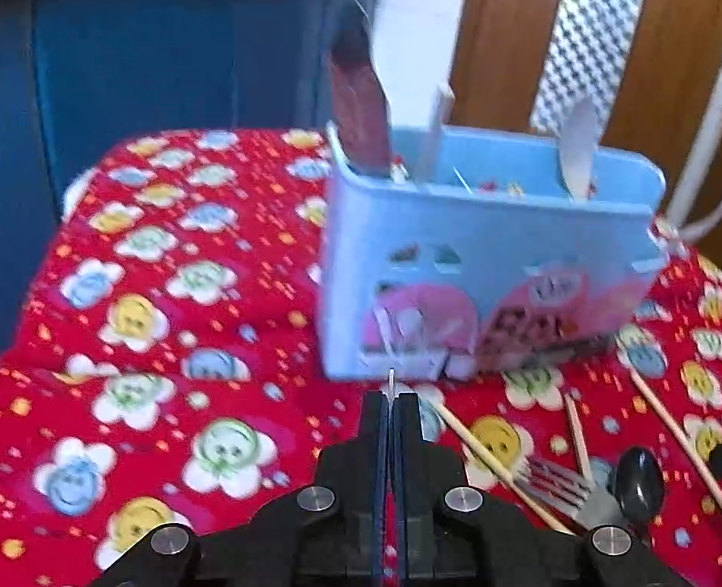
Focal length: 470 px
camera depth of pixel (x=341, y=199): 176mm
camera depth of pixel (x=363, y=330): 211mm
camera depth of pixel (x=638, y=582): 50mm
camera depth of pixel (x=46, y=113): 507mm
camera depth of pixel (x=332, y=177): 188mm
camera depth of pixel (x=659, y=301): 330mm
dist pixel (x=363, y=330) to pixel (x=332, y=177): 69mm
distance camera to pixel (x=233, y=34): 817mm
